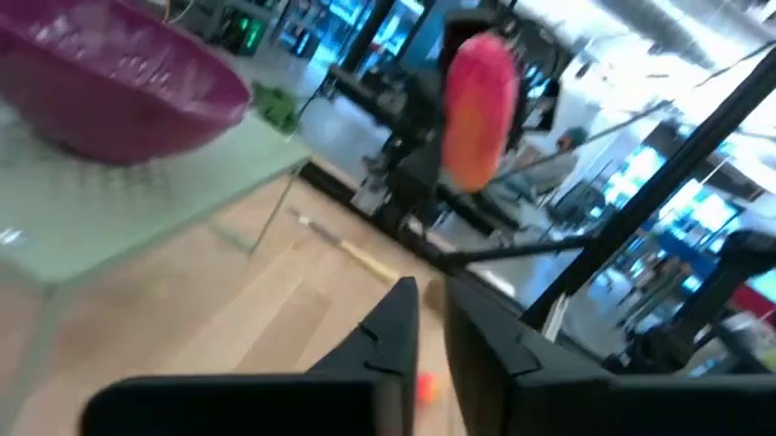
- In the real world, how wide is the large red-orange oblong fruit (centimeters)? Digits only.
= 5.3
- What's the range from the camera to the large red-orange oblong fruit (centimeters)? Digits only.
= 28.7
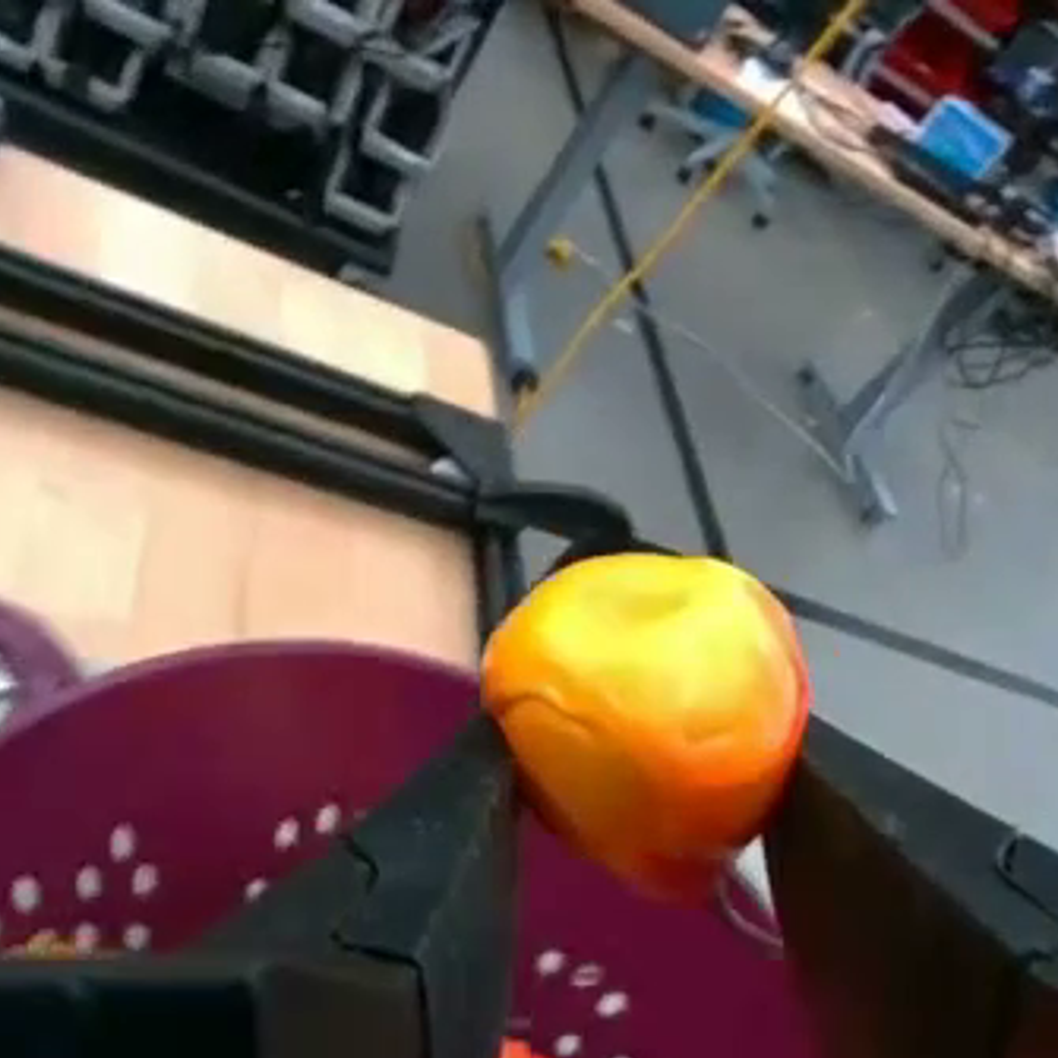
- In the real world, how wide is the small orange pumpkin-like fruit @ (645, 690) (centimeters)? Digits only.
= 2.9
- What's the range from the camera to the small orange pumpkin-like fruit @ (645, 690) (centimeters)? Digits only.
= 8.6
